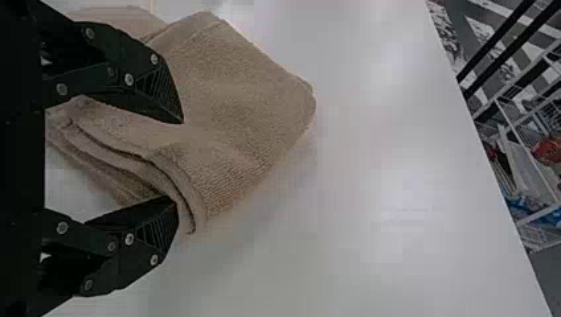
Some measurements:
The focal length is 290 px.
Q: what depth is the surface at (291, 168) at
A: That's 277mm.
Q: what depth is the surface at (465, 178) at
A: That's 344mm.
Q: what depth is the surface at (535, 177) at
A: That's 1508mm.
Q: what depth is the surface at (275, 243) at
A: That's 226mm.
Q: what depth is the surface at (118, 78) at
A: That's 137mm.
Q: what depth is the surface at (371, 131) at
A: That's 348mm.
